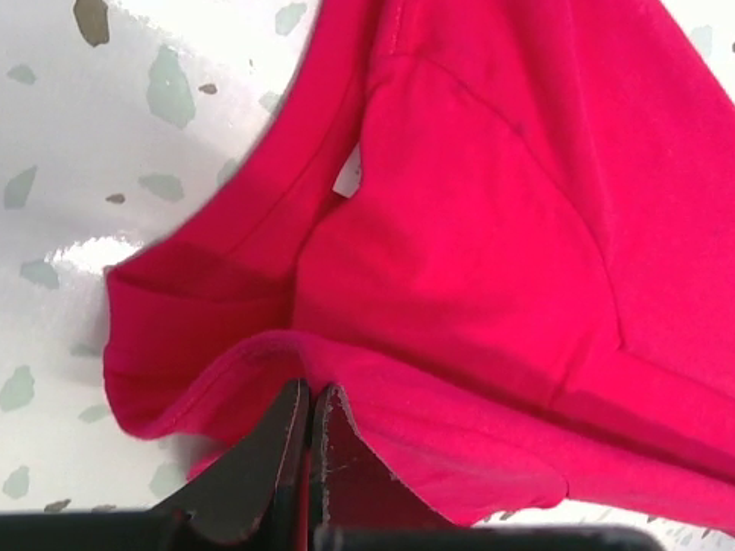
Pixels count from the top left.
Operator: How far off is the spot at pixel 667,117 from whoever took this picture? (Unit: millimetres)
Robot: 266 millimetres
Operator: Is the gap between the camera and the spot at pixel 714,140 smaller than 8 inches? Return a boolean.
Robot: false
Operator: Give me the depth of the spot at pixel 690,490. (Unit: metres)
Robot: 0.388 metres
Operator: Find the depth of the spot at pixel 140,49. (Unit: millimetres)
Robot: 159 millimetres
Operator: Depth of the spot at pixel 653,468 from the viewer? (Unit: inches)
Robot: 14.4 inches
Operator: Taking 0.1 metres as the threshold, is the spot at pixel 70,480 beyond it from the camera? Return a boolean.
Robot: true
